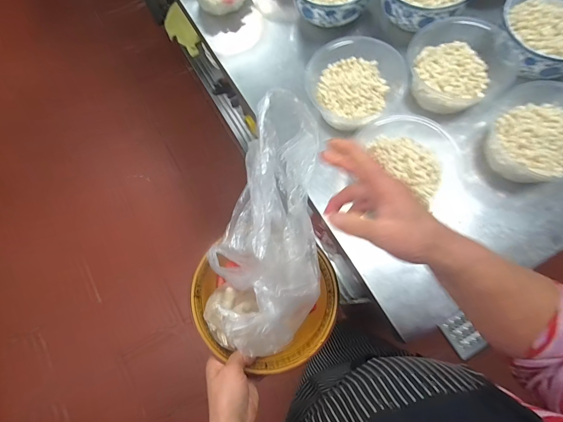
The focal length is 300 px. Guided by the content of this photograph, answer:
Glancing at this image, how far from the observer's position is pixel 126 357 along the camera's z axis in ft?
3.890

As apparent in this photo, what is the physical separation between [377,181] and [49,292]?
1509mm

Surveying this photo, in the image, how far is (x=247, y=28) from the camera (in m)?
0.714

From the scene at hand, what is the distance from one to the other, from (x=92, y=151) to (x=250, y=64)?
3.698 feet

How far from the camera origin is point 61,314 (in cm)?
120.3

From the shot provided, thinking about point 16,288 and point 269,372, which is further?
point 16,288

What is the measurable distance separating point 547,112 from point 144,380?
152.1cm

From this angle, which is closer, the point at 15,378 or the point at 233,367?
the point at 233,367

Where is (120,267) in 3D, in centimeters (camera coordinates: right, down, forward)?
(-73.1, 26.0, 130.3)

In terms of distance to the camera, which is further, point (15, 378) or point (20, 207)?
point (20, 207)

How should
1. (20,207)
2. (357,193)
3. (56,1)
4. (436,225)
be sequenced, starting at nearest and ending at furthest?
(436,225) → (357,193) → (20,207) → (56,1)

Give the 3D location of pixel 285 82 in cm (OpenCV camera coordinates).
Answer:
(0.7, -26.5, 63.7)

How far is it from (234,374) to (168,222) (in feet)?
4.118

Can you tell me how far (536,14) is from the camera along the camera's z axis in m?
0.564

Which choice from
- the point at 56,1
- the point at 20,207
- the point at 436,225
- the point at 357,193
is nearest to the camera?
the point at 436,225

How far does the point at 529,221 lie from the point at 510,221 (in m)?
0.029

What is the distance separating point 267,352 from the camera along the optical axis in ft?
0.944

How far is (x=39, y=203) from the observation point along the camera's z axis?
1.329 metres

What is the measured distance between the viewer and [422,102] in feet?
1.874

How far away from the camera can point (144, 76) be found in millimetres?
1597

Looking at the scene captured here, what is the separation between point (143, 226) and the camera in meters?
1.401

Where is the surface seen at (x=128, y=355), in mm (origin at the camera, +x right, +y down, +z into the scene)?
(-648, 615, 1190)

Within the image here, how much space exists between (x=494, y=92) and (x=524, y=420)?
21.50 inches
